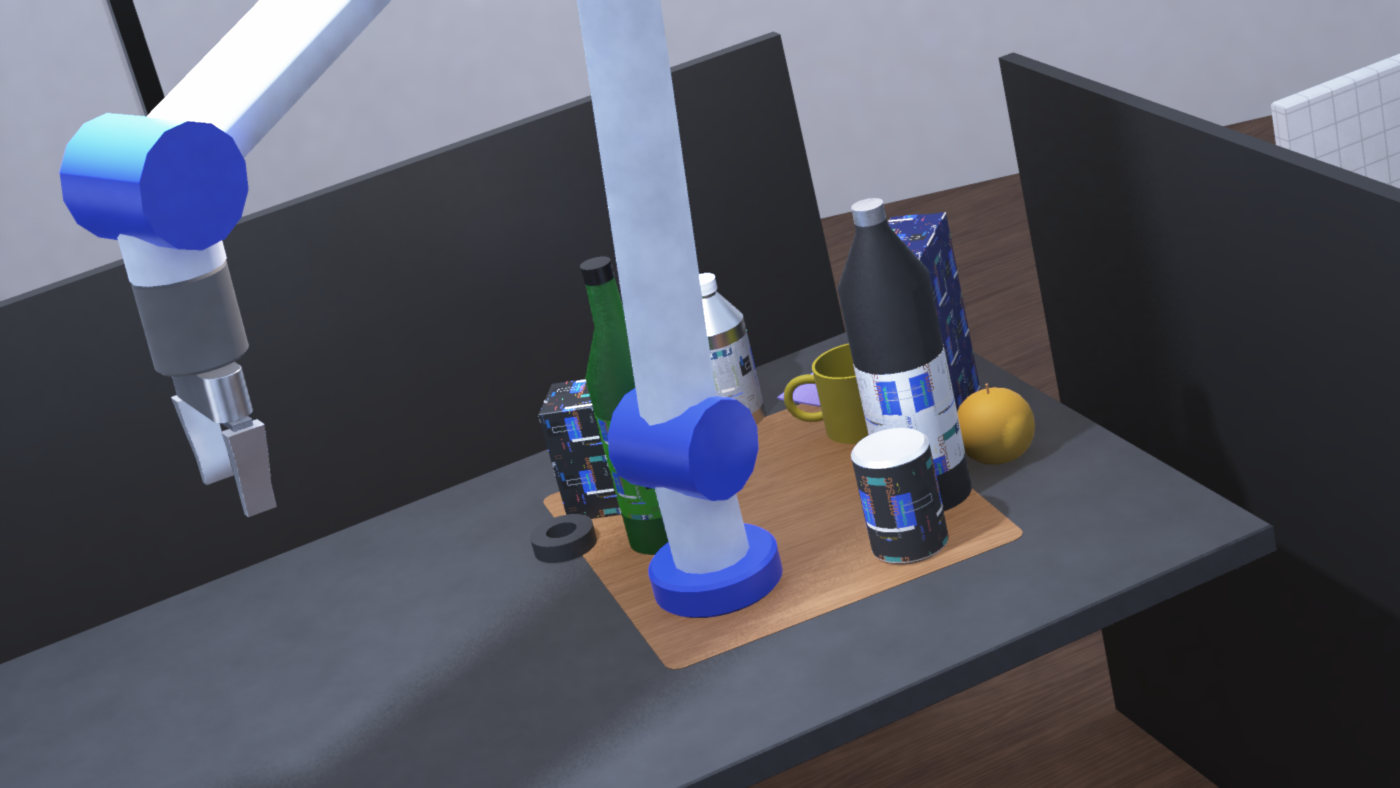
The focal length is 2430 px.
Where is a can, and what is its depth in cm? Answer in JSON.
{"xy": [900, 496], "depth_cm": 224.1}
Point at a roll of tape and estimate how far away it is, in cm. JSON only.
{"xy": [563, 538], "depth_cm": 243.9}
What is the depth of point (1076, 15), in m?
4.826
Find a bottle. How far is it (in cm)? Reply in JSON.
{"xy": [900, 346], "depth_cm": 227.8}
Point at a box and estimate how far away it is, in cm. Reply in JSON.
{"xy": [577, 451], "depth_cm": 247.4}
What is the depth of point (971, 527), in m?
2.312
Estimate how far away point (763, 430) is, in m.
2.606
